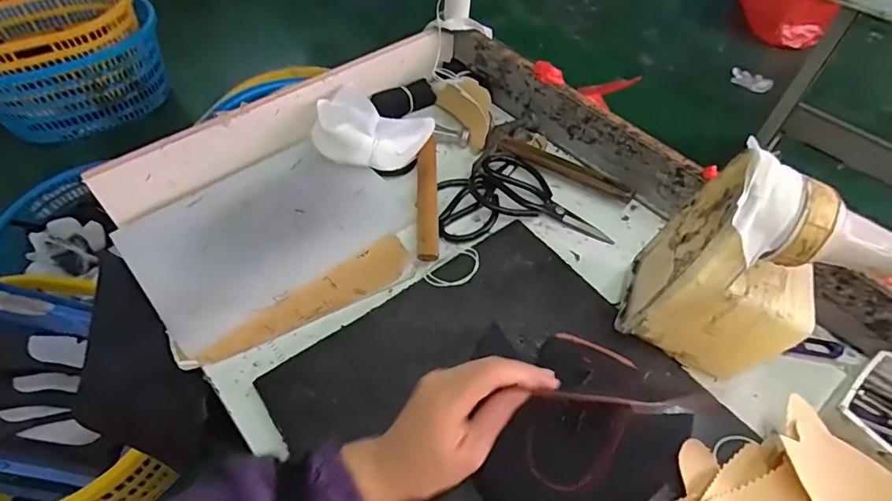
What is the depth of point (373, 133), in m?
0.639
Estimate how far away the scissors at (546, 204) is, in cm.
64.5
